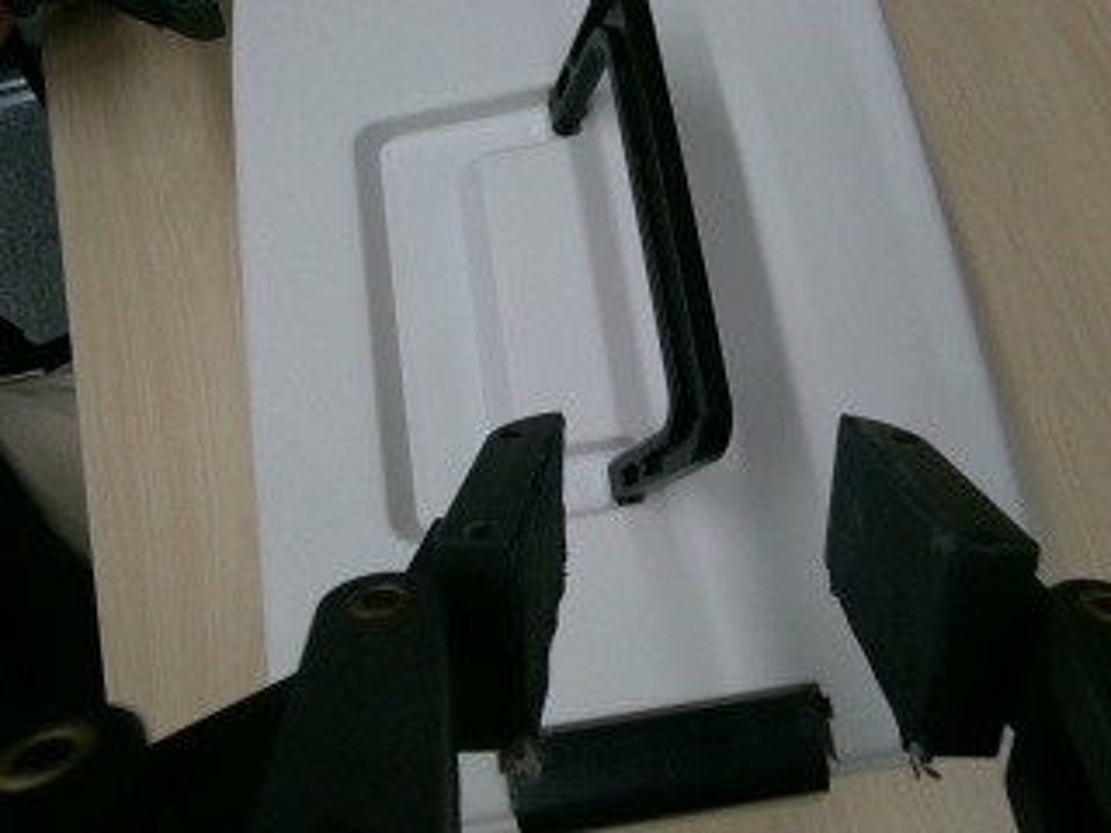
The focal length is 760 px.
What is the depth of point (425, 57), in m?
0.20
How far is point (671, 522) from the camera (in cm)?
17.0
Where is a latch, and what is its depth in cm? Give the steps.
Pixel: (671, 761)
Opposite edges: (513, 788), (828, 735)
Apparent size = √((828 - 513)² + (788 - 735)²) = 319 px
Actual size ≈ 6.8 cm
Depth = focal length × actual size / apparent size = 760 × 6.8 / 319 = 16.2 cm
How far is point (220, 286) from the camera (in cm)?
35.0
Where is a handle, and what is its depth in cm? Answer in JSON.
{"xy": [671, 407], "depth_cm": 14.6}
